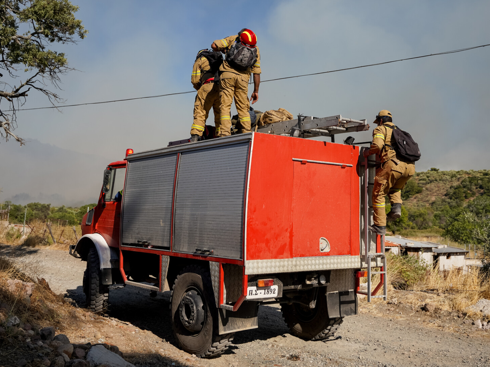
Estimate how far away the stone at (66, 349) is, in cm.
483.6
